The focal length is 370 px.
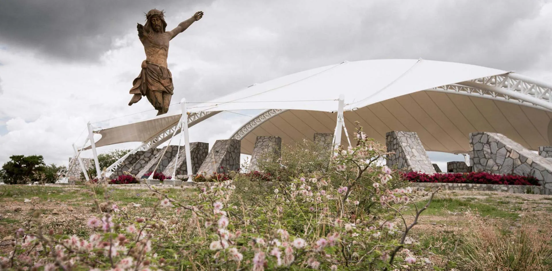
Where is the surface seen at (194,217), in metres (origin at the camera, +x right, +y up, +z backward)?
(-0.50, -0.51, -2.28)

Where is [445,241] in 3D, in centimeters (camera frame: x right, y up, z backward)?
(178, -111, -388)

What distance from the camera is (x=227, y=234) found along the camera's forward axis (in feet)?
5.08

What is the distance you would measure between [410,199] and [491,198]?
6600mm

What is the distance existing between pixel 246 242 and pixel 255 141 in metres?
20.3

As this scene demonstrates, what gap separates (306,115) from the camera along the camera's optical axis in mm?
18891

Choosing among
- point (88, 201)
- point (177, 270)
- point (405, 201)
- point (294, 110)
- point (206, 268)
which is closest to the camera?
point (206, 268)

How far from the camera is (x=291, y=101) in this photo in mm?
11469

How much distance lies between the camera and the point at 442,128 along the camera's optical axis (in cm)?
1839

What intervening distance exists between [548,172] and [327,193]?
9.69 m

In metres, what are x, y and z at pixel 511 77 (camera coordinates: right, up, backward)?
(7.88, 1.94, -12.35)

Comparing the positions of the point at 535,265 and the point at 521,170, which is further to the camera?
the point at 521,170

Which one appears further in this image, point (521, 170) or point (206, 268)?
point (521, 170)

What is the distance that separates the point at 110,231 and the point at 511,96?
46.0ft

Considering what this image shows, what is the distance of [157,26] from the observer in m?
10.5

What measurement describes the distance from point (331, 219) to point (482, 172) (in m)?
10.1

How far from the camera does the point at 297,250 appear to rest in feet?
5.40

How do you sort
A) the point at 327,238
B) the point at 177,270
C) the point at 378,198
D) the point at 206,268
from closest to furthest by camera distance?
the point at 327,238 < the point at 206,268 < the point at 177,270 < the point at 378,198

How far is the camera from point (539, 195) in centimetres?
845

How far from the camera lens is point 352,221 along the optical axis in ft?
7.97

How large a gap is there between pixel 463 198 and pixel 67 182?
13718 millimetres

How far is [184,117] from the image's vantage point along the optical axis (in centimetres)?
1165

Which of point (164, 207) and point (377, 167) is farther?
point (164, 207)
